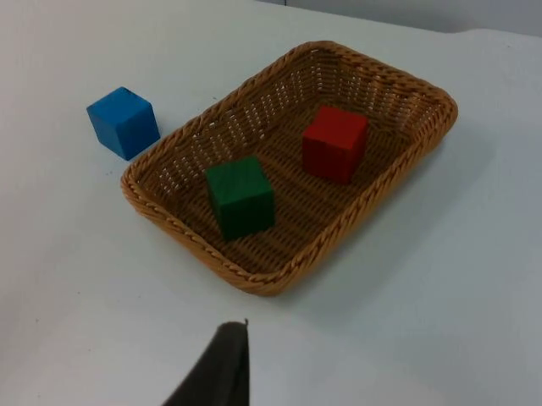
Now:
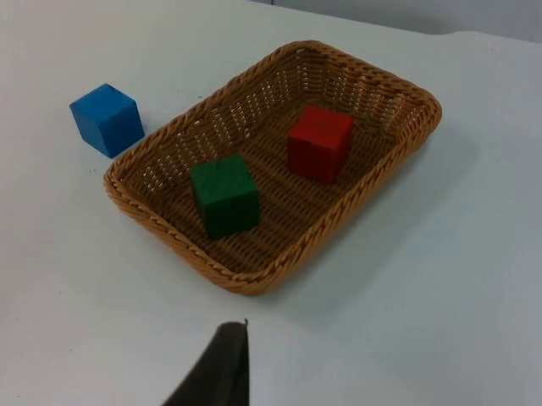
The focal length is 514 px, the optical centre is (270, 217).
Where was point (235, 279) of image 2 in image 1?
[251, 280]
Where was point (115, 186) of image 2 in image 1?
[132, 188]
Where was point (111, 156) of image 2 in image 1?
[127, 158]
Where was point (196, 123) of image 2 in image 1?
[211, 124]
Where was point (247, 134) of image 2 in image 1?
[262, 135]
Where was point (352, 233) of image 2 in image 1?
[368, 234]
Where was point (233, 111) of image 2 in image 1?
[247, 112]
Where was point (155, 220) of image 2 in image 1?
[171, 221]
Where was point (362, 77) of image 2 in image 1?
[377, 76]
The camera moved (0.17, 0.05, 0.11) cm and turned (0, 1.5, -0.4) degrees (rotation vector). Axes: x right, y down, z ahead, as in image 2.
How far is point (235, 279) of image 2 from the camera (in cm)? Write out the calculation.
Same point in image 1: (251, 280)
Lens distortion: small
With the camera's turn undone = (251, 280) rotated by (0, -1.5, 0.4) degrees = (237, 280)
Shift in x = 237 - 235 = 2 px, too small to triangulate
Estimated depth: about 38.3 cm
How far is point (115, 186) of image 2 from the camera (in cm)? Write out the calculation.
Same point in image 1: (132, 188)
Lens distortion: small
With the camera's turn undone = (132, 188) rotated by (0, -1.5, 0.4) degrees = (118, 187)
Shift in x = 118 - 115 = 3 px, too small to triangulate
Estimated depth: about 44.6 cm
